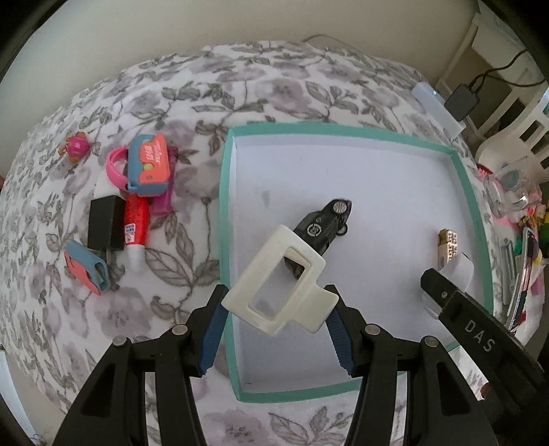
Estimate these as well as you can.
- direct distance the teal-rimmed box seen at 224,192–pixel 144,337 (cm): 15.4
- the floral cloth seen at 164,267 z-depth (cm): 17.3
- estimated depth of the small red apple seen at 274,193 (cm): no small red apple in this image
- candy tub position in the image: candy tub not visible
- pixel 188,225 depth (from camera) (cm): 18.4
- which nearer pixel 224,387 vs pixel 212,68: pixel 224,387
